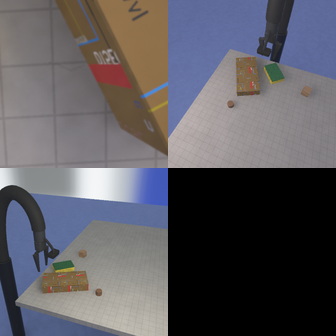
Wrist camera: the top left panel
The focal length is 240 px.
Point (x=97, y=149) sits 136 millimeters from the camera.
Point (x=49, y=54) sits 124 millimeters from the camera.
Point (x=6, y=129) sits 121 millimeters from the camera.
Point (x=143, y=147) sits 143 millimeters from the camera.
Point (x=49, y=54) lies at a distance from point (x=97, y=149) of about 58 millimeters.
